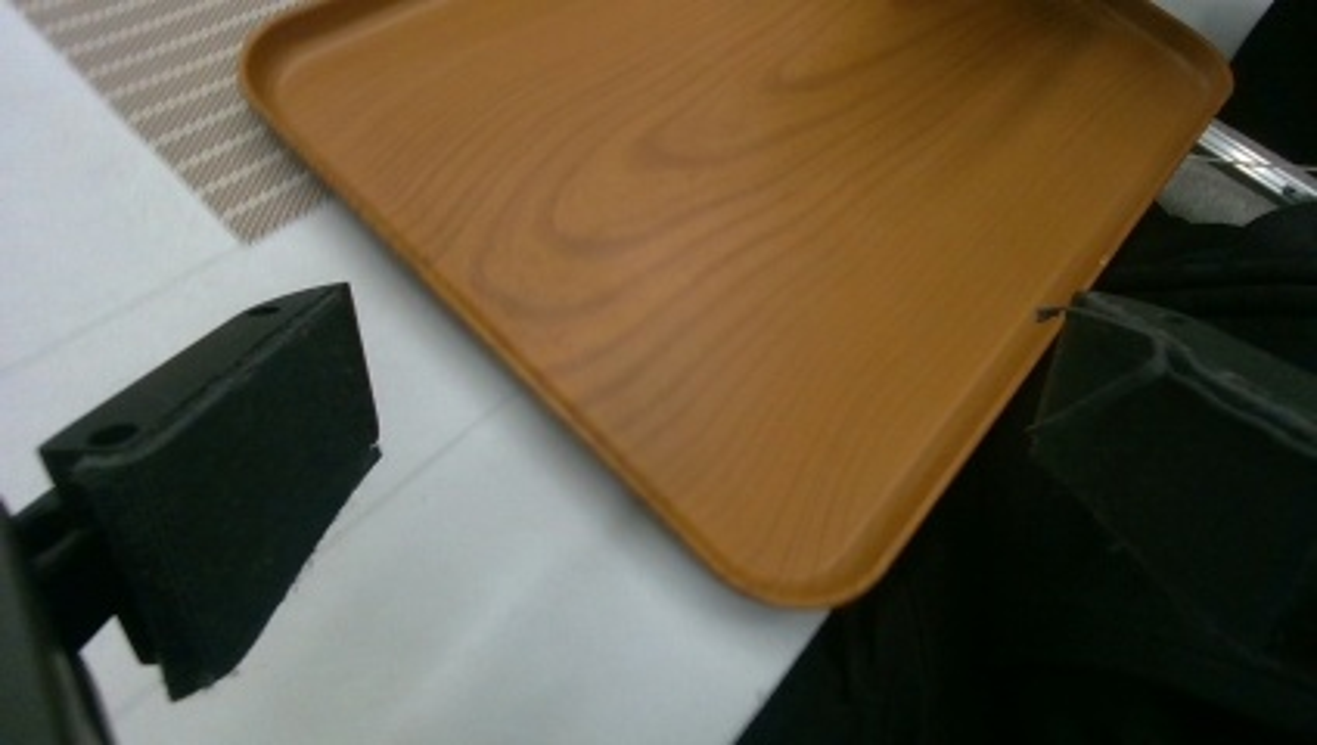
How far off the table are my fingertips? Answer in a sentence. The tool tip's height over the table is 9.4 centimetres.
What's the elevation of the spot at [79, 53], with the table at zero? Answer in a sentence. The spot at [79, 53] is 0.0 centimetres above the table.
